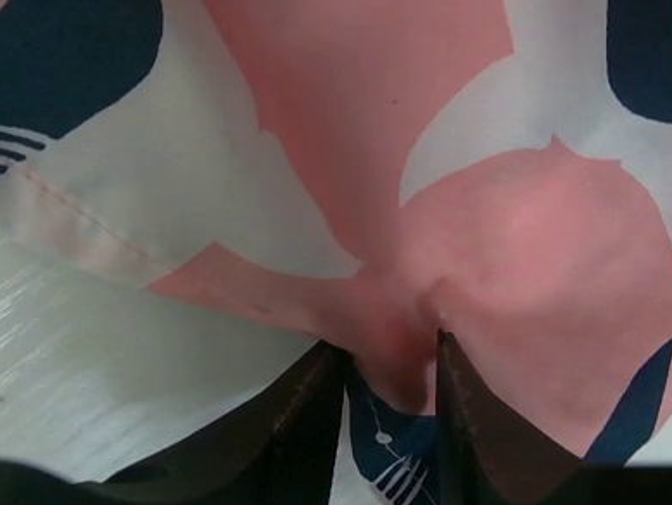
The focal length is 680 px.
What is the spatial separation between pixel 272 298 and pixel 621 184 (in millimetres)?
82

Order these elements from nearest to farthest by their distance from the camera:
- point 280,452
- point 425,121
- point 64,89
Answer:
point 280,452
point 64,89
point 425,121

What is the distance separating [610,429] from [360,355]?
66 millimetres

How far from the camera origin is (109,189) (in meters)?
0.12

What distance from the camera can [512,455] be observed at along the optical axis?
0.263 feet

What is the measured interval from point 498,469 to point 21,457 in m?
0.10

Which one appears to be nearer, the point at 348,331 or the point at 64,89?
the point at 64,89

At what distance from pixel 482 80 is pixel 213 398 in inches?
3.35

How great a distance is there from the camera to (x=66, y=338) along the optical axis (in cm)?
12.9

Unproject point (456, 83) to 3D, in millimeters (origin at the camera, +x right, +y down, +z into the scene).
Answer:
(24, -33, 132)

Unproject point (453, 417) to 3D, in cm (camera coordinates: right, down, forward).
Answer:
(1.7, 2.4, 9.8)

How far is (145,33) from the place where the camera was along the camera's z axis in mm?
113

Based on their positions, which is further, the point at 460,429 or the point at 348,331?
the point at 348,331

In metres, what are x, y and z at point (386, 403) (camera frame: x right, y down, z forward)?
(0.011, 0.033, 0.148)

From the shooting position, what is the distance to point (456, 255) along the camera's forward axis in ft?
0.47

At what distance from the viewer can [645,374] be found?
15.8 centimetres

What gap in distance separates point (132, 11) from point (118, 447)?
8.3cm

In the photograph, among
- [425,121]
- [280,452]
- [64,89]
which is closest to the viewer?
[280,452]

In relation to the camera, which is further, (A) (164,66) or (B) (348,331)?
(B) (348,331)

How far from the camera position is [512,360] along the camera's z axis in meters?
0.15

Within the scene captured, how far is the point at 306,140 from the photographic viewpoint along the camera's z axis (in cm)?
12.8

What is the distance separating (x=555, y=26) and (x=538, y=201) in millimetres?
36

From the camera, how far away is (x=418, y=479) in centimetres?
15.2
